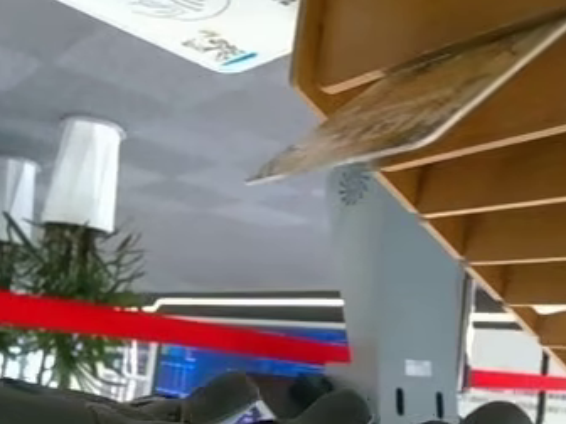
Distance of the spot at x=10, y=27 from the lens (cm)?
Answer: 244.9 cm
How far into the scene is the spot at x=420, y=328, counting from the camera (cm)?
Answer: 147.2 cm
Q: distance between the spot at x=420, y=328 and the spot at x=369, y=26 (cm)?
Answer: 132.7 cm
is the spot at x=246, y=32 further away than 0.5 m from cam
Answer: No
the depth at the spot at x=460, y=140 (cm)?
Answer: 20.2 cm
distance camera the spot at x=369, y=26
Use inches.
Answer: 7.9 in
